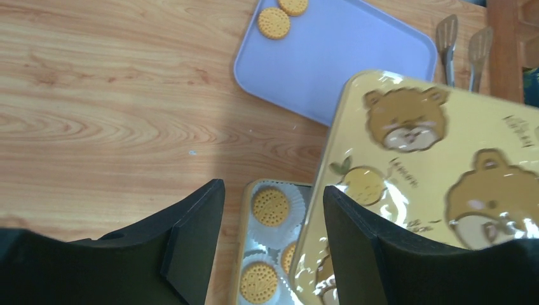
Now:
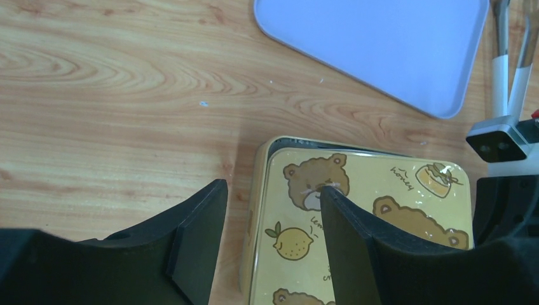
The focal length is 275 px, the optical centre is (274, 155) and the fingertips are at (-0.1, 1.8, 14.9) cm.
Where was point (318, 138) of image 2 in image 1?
[293, 180]
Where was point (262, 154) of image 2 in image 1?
[248, 193]
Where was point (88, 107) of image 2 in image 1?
[94, 160]
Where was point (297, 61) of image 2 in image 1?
[272, 112]
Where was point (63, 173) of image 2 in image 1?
[72, 218]
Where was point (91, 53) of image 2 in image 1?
[96, 114]
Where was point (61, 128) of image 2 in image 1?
[70, 179]
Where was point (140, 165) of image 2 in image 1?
[137, 208]
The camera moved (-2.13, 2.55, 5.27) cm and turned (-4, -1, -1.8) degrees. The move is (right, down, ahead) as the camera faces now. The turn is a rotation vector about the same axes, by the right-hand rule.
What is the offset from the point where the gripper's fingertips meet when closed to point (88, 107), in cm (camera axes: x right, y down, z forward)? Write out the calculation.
In image 1: (94, 160)
Lens distortion: small
Without the rotation = (94, 160) rotated by (4, 1, 1.8) degrees = (101, 135)
Parallax in y = 135 − 107 = 28 px
Pixels from centre = 135 − 155 = -20 px
Depth = (focal length × move down − pixels from centre × move ahead) / parallax = (275 × 2.55 − (-20) × 5.27) / 28 = (701.25 − (-105.4)) / 28 = 806.65 / 28 = 28.8 cm
Right of the camera ≈ -19.7 cm
Down from the camera ≈ -5.1 cm
From the fingertips = (right, down, depth) − fingertips = (-19.7, -5.1, 28.8) − (-0.1, 1.8, 14.9) = (-19.6, -6.9, 13.9) cm
Between the fingers? no
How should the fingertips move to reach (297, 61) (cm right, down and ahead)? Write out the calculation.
In image 1: (272, 112)
Lens distortion: small
Without the rotation = (272, 112) rotated by (4, 1, 1.8) degrees = (278, 92)
Parallax in y = 92 − 61 = 31 px
Pixels from centre = 92 − 155 = -63 px
Depth = (focal length × move down − pixels from centre × move ahead) / parallax = (275 × 2.55 − (-63) × 5.27) / 31 = (701.25 − (-332.01)) / 31 = 1033.26 / 31 = 33.3 cm
Right of the camera = (x − centre x) × depth / focal length = (297 − 274) × 33.3 / 275 = 2.8 cm
Down from the camera = (y − centre y) × depth / focal length = (61 − 155) × 33.3 / 275 = -11.4 cm
From the fingertips = (right, down, depth) − fingertips = (2.8, -11.4, 33.3) − (-0.1, 1.8, 14.9) = (2.9, -13.2, 18.4) cm
Between the fingers? no
